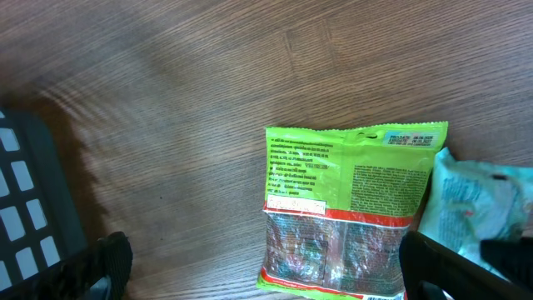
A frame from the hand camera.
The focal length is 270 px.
**Are my fingertips within 0.2 m of the green snack bag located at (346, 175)?**
Yes

